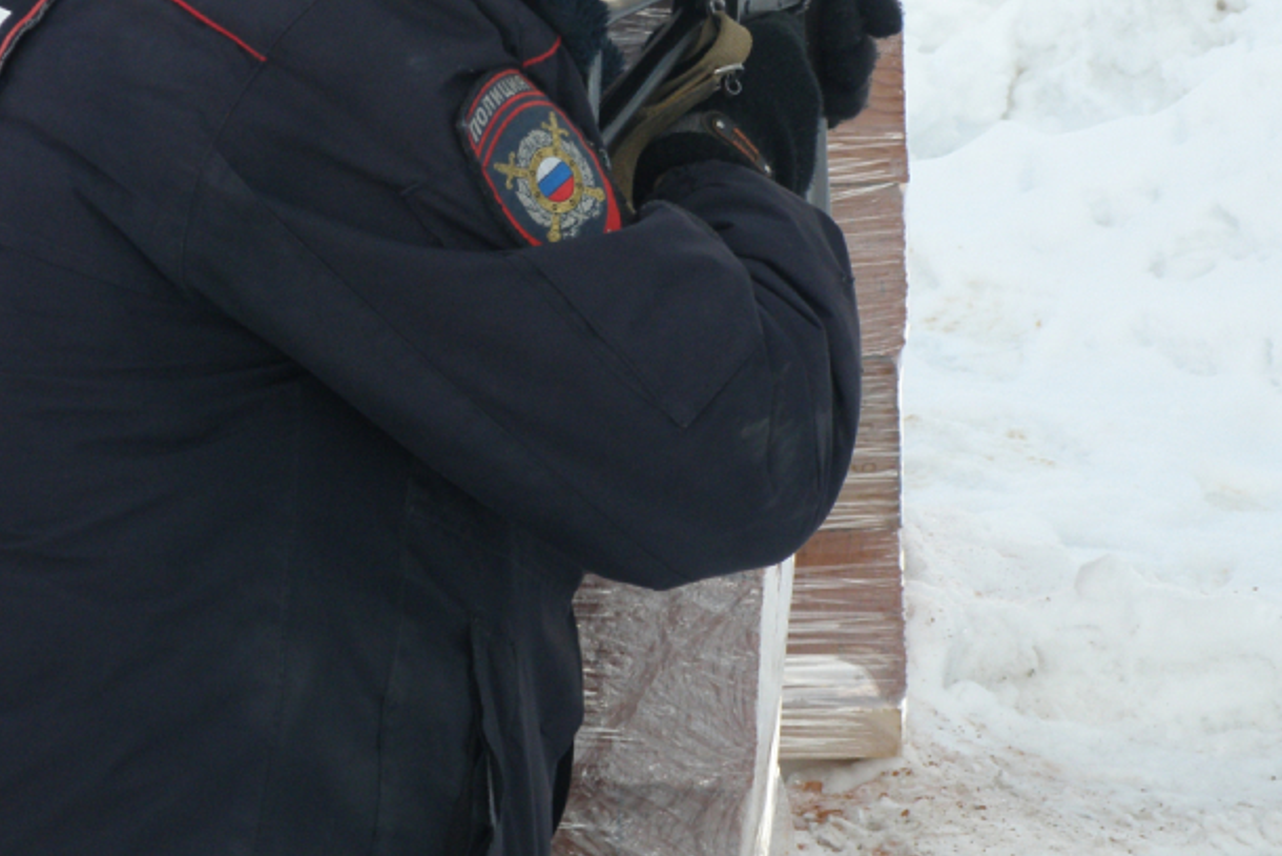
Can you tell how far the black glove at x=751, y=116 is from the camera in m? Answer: 1.320
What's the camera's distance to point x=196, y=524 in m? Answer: 1.099
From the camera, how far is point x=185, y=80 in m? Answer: 1.050
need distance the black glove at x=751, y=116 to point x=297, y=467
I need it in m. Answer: 0.344
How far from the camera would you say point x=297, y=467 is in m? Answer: 1.111
